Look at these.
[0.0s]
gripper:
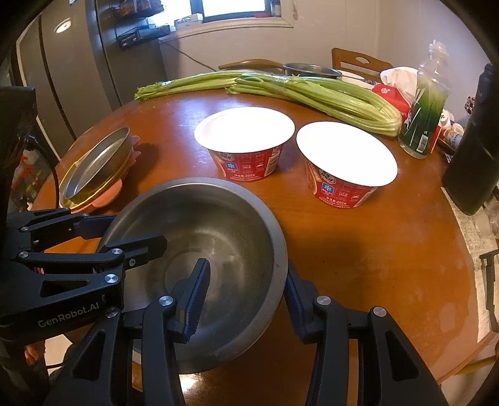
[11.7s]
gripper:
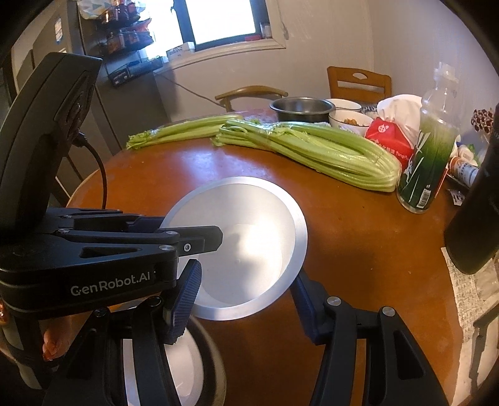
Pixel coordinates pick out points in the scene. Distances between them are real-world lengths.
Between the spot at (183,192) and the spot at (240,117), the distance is 25 cm.
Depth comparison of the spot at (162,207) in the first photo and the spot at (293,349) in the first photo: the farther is the spot at (162,207) in the first photo.
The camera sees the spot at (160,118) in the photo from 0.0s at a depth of 37 cm.
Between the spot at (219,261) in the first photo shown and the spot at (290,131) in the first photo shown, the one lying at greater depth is the spot at (290,131) in the first photo shown.
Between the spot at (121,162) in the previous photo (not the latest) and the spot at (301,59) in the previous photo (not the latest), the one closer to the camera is the spot at (121,162) in the previous photo (not the latest).
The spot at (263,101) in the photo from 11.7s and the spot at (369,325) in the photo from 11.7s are 135 cm apart.
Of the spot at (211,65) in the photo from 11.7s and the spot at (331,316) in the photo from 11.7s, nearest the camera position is the spot at (331,316) in the photo from 11.7s.
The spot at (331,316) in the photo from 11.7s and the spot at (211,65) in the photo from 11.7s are 141 cm apart.
